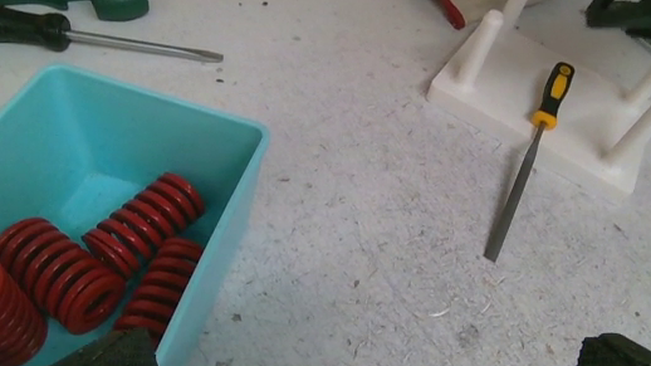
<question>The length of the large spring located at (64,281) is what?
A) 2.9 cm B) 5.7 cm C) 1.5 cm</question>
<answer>B) 5.7 cm</answer>
